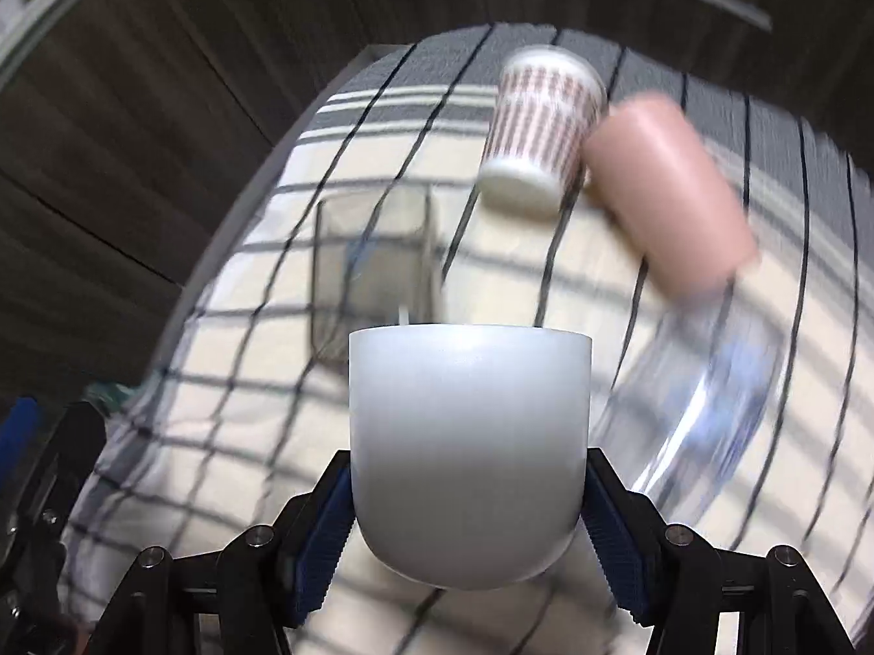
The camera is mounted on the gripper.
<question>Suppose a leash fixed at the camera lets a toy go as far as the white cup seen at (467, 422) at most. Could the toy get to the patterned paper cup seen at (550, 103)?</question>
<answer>No</answer>
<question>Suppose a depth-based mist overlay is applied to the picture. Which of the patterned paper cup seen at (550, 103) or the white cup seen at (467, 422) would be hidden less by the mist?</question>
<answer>The white cup</answer>
